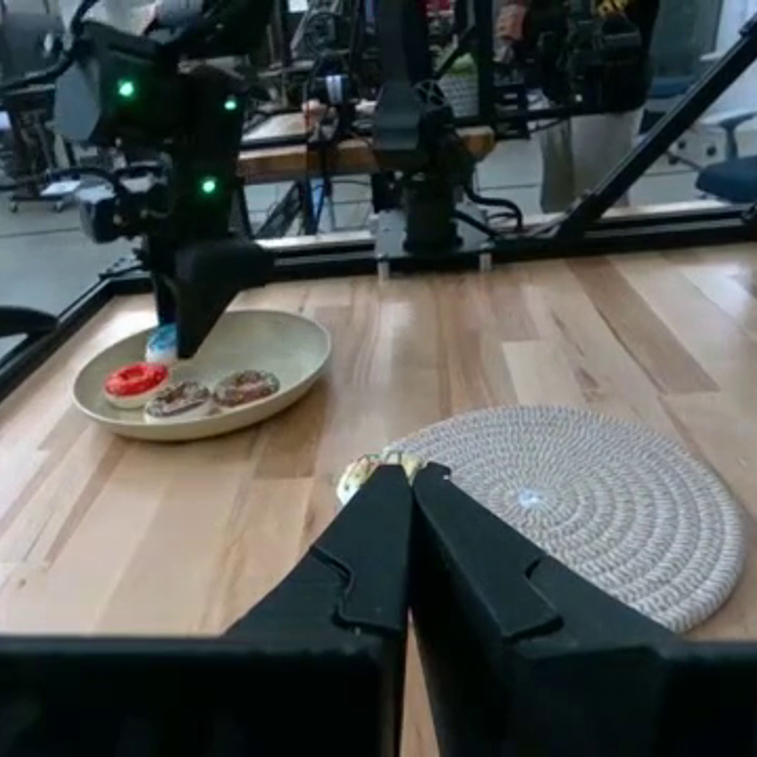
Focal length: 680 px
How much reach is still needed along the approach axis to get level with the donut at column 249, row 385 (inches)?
15.0 inches
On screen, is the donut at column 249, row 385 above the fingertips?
yes
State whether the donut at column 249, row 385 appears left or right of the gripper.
left
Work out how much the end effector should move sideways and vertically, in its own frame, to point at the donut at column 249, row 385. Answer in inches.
left: 3.5 inches; down: 4.7 inches
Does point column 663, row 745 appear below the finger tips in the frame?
yes
